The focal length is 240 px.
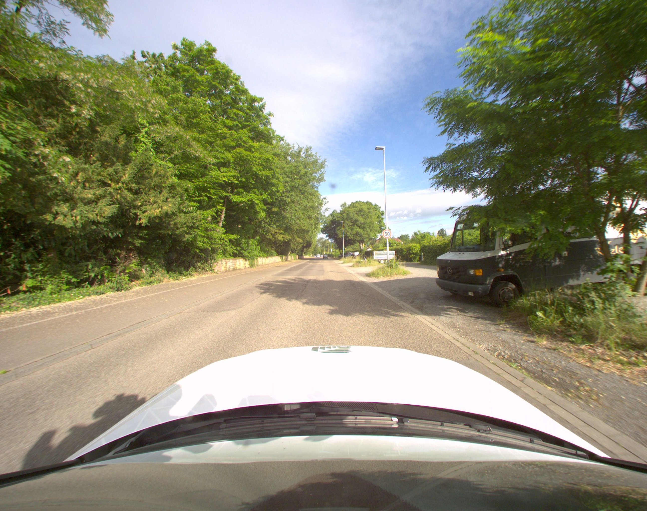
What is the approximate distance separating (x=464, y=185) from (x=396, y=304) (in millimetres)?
3394

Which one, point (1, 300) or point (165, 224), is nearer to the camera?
point (1, 300)

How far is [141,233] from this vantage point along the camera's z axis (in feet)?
39.5

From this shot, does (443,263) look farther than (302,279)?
No

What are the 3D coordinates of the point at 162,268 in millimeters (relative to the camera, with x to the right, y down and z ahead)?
(-9125, 777, 13355)

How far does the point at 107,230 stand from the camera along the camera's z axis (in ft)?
33.3

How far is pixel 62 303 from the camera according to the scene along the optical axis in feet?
20.2

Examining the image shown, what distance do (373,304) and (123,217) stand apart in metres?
10.7

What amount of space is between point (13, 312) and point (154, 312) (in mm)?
2815

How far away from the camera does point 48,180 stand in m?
6.33

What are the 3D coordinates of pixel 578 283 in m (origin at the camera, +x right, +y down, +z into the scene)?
(4.30, 0.50, 4.16)

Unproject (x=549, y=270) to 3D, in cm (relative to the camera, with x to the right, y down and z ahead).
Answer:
(535, 40, 584)

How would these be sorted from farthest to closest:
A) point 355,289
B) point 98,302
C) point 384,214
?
point 384,214 > point 355,289 > point 98,302

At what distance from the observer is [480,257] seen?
5.75m

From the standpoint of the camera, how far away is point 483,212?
13.9 feet

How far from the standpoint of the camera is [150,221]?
12912 mm

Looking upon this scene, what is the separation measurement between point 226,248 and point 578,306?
2401 cm

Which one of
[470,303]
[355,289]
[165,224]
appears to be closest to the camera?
[470,303]

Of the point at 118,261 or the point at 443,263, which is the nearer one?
the point at 443,263

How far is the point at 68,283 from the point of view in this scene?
27.1 feet

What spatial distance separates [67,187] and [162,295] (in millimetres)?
4009

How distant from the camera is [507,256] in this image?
5.73 m

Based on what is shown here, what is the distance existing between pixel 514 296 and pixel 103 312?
8899 millimetres
